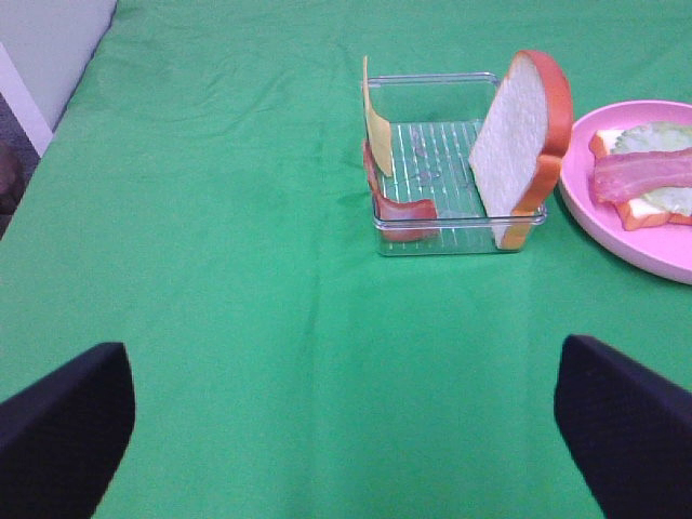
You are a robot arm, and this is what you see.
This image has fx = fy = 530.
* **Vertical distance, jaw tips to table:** 244 millimeters
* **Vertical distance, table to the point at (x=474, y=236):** 19 millimeters
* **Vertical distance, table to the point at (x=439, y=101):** 23 millimeters
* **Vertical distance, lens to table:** 358 millimeters
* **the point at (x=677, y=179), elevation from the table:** 33 millimeters
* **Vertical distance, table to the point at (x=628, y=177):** 32 millimeters
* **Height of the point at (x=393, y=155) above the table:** 0 millimeters
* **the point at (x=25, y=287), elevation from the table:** 0 millimeters
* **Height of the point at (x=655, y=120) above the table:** 22 millimeters
